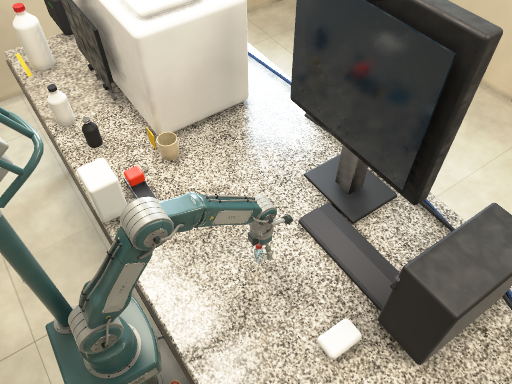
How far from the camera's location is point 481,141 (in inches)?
119.57

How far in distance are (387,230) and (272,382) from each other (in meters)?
0.646

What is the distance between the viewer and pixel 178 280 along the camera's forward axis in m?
1.425

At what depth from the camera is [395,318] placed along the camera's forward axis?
4.038ft

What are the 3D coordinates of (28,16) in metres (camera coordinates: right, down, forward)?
(-1.000, -0.771, 1.970)

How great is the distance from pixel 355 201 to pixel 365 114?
17.16 inches

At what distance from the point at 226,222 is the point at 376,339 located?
0.570 metres

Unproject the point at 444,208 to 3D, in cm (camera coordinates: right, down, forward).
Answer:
(67.3, 5.9, 160.1)

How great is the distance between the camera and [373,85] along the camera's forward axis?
1171 mm

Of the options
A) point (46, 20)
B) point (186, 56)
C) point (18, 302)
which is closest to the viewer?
point (186, 56)

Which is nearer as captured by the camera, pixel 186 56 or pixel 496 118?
pixel 186 56

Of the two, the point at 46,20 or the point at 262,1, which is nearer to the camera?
the point at 46,20

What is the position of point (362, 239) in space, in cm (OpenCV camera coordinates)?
(35.6, 15.9, 149.8)

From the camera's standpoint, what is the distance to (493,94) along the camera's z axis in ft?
11.002

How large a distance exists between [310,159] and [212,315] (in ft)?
2.399

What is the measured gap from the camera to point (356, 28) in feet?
3.707

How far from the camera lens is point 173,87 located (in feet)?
5.540

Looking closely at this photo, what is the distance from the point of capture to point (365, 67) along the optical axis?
116.6 centimetres

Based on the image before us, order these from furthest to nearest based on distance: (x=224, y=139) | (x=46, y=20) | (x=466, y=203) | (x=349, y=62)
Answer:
(x=46, y=20), (x=466, y=203), (x=224, y=139), (x=349, y=62)

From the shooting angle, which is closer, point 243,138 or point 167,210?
point 167,210

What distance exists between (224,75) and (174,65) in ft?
0.794

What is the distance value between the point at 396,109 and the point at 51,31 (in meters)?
2.921

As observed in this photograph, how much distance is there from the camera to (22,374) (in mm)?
2080
